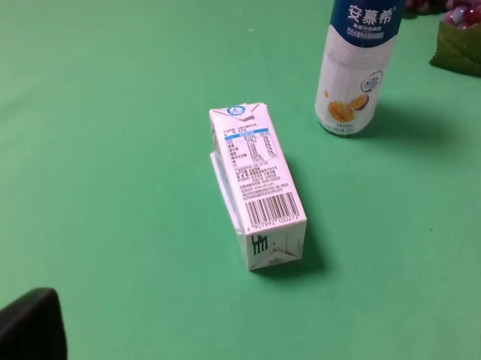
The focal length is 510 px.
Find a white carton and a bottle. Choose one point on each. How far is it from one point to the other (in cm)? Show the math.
White carton: at (260, 195), depth ≈ 30.8 cm
Bottle: at (365, 16), depth ≈ 30.5 cm
Offset across the image ≈ 12.4 cm
Depth offset = 30.8 - 30.5 = 0.3 cm
Total distance = √(offset across the image² + depth offset²) = √(12.4² + 0.3²) = 12.4 cm
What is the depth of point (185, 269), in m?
0.345
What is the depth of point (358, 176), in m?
0.385
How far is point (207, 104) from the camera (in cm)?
42.6
